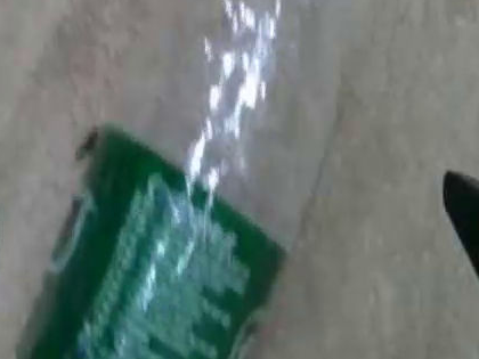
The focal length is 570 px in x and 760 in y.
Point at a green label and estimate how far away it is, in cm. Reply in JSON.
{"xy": [161, 275], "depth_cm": 13.7}
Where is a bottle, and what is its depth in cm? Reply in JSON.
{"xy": [179, 231], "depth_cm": 13.9}
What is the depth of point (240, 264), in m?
0.14
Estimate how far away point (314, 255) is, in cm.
18.7
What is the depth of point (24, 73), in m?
0.21
